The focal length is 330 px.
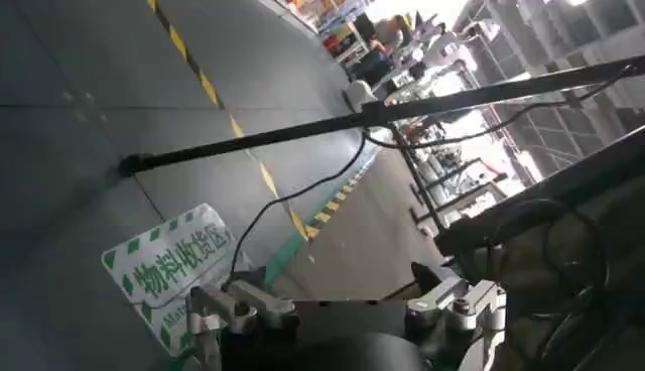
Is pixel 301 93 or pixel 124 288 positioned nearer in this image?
pixel 124 288

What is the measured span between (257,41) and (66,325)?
1435mm

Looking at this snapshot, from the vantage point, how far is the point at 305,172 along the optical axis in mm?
1251

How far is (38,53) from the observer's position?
1.719ft

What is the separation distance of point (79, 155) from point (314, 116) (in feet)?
4.332

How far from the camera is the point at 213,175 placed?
0.758 meters

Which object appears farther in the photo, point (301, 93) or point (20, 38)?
point (301, 93)

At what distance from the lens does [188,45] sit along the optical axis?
96.1 centimetres

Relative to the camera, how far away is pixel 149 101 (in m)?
0.692

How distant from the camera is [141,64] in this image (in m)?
0.731

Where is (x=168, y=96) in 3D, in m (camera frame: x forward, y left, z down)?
(0.758, 0.361, -0.219)

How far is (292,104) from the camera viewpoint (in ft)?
5.014

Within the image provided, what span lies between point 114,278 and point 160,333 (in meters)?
0.102

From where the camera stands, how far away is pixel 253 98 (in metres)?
1.173

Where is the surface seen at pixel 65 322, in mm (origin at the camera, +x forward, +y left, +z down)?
(378, 302, 153)

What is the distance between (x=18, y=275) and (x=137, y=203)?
19.8 centimetres

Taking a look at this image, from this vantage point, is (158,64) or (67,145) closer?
(67,145)
